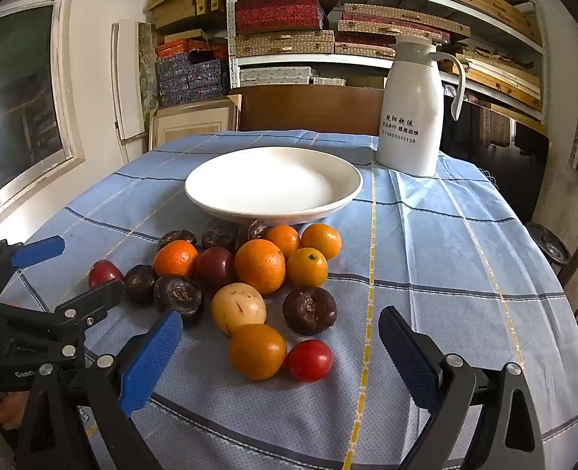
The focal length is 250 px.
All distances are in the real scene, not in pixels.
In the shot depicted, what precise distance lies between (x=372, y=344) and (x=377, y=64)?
1.294 m

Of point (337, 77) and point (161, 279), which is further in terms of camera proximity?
point (337, 77)

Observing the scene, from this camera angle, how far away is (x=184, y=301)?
0.577 feet

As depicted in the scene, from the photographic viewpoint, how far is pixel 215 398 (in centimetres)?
13.1

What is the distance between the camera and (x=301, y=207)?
1.049ft

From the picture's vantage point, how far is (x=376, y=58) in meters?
0.941

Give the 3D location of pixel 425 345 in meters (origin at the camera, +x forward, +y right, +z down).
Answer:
(0.072, 0.049, 0.039)

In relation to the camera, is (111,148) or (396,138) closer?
(396,138)

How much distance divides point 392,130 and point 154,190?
47.5 centimetres

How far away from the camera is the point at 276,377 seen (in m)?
0.148

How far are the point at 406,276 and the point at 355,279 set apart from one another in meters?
0.055

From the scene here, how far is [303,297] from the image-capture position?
0.607 ft

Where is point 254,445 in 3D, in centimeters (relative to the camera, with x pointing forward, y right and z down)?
(10.5, -1.9, 12.5)

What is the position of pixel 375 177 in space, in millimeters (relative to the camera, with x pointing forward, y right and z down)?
(427, 161, -106)

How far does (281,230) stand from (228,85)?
1.395m

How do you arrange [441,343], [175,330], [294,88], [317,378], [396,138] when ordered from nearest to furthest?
[175,330] < [317,378] < [441,343] < [396,138] < [294,88]

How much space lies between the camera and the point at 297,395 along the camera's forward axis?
13.5cm

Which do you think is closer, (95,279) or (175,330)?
(175,330)

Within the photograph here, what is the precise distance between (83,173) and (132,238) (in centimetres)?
122.8

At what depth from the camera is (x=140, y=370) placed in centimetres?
6.3

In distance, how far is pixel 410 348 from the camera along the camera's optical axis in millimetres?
75

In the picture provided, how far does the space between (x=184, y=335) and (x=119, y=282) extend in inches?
2.81

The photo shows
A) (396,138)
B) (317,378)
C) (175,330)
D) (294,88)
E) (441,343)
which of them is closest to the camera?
(175,330)
